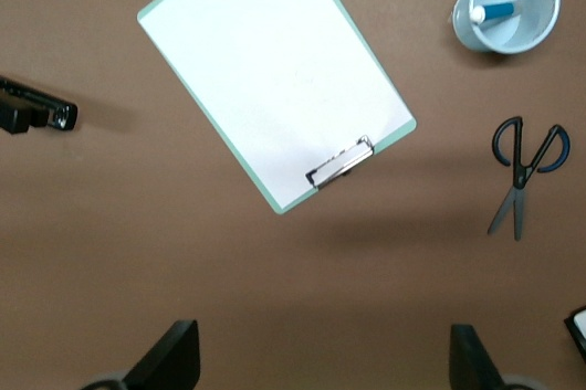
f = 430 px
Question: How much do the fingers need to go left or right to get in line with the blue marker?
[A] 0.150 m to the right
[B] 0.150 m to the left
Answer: [A] 0.150 m to the right

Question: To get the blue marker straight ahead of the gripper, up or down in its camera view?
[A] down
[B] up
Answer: [B] up

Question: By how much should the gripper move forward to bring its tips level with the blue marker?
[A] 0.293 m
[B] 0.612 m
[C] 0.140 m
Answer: [A] 0.293 m

